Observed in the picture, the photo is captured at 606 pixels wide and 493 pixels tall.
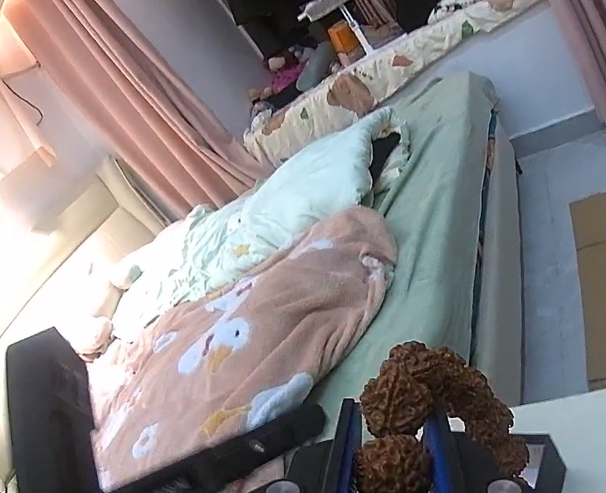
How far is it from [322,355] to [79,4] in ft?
7.200

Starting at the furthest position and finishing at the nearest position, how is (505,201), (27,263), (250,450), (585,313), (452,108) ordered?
(27,263) → (452,108) → (505,201) → (585,313) → (250,450)

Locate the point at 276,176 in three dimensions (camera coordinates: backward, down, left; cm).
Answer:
(-118.3, -19.0, 7.5)

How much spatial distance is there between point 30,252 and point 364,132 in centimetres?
192.0

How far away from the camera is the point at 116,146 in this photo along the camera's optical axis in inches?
88.51

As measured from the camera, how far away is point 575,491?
0.234 meters

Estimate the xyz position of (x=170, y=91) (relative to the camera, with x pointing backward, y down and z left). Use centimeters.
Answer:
(-202.5, -77.5, 68.6)

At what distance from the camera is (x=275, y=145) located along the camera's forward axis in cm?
206.3

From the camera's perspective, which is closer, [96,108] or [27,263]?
[27,263]

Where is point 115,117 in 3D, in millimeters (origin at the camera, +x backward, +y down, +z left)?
(-2145, -709, 1035)

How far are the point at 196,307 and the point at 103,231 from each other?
1.627 meters

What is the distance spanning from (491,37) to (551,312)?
3.516ft

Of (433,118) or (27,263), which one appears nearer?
(433,118)

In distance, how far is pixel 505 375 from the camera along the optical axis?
66.7 cm

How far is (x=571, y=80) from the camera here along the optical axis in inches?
53.20

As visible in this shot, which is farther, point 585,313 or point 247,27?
point 247,27

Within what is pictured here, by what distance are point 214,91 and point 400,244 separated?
6.078 ft

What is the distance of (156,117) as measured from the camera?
2.071 metres

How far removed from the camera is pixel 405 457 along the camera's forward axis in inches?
3.60

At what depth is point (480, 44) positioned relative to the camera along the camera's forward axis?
1428mm

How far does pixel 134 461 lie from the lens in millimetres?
571

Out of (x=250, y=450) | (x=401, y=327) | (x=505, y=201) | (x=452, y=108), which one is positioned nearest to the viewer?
(x=250, y=450)

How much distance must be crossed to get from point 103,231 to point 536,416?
2.479 m
